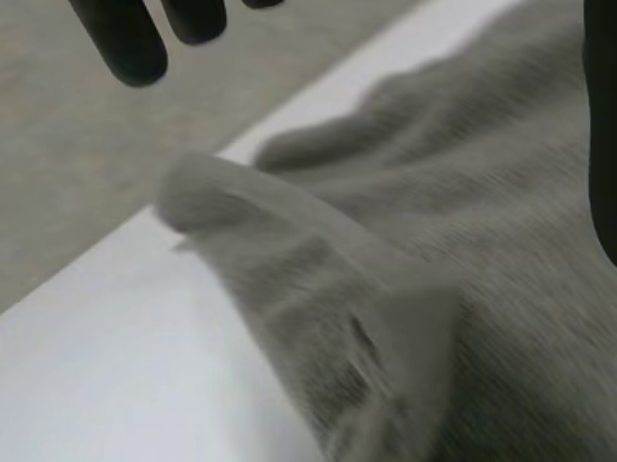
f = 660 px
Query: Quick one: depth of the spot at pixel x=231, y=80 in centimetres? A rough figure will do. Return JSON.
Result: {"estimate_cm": 66}
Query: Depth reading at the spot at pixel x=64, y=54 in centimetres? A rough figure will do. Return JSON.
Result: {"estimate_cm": 61}
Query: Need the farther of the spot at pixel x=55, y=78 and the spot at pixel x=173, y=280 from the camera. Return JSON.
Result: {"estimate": "spot at pixel x=55, y=78"}
